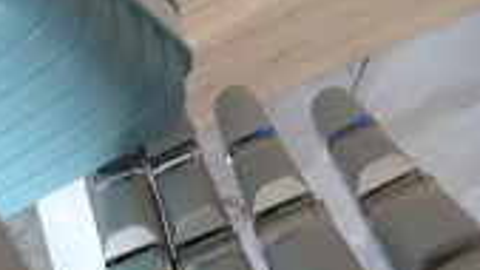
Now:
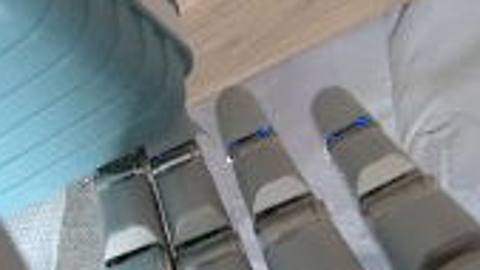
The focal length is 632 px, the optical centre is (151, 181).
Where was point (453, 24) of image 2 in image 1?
[409, 78]
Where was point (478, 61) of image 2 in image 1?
[432, 112]
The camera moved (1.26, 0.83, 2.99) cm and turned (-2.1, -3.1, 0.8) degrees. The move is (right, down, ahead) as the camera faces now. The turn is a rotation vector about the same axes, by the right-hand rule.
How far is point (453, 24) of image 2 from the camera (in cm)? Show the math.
Match in image 1: (409, 78)
Lens distortion: small, but non-square pixels can throw off triangulation
Estimated depth ≈ 45.8 cm
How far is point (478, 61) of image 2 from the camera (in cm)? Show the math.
Match in image 1: (432, 112)
Lens distortion: small, but non-square pixels can throw off triangulation
Estimated depth ≈ 44.2 cm
